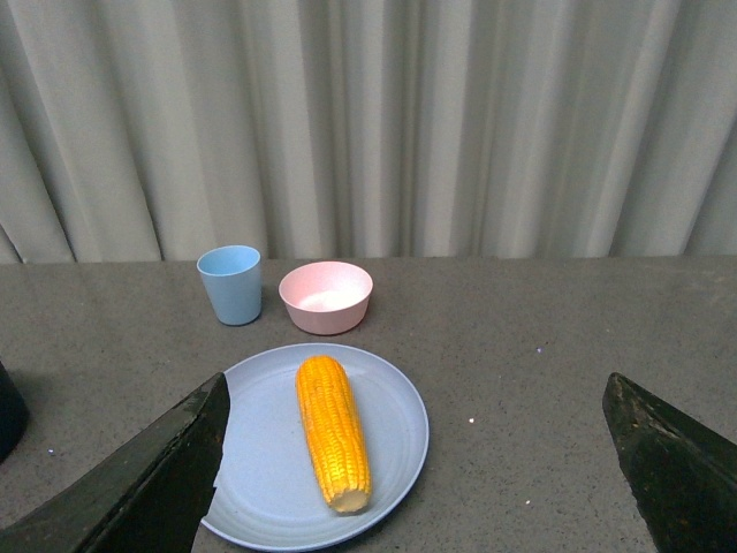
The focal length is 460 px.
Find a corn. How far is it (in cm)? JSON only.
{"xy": [335, 432], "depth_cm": 37.5}
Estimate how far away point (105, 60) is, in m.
0.598
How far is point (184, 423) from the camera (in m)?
0.081
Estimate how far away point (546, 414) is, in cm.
45.1
